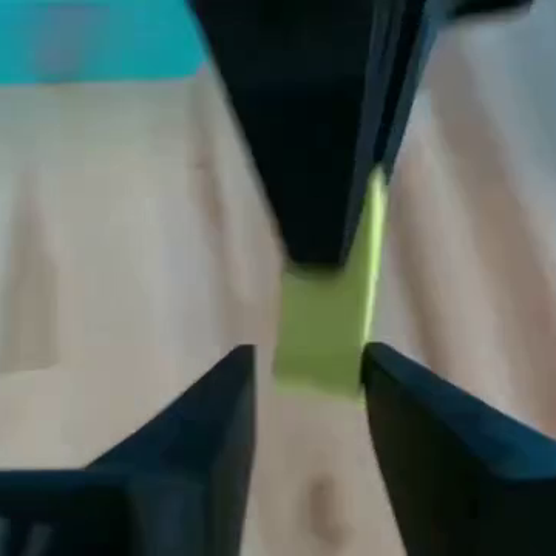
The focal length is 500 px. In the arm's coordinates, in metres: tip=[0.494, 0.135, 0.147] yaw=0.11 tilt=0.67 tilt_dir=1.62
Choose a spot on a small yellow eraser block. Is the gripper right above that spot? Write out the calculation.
Small yellow eraser block: pixel (328, 298)
Spot straight below the gripper: (315, 365)
Gap right in the image ≈ 0.000 m
Gap up in the image ≈ 0.010 m
Image right, in the arm's axes = (cos(yaw), sin(yaw)) = (cos(0.11), sin(0.11)) = (0.994, 0.110)
Image up, in the arm's axes = (-sin(yaw), cos(yaw)) = (-0.110, 0.994)
Move = gap right · image right + gap up · image up = 0.000 · (0.994, 0.110) + 0.010 · (-0.110, 0.994) = (-0.001, 0.010) m
Goal = tip + move = (0.494, 0.135) + (-0.001, 0.010) = (0.493, 0.145) m
Distance to move = √((-0.001)² + 0.010²) = 0.010 m
Lined up (within 0.02 m)? 0.010 < 0.02, so yes
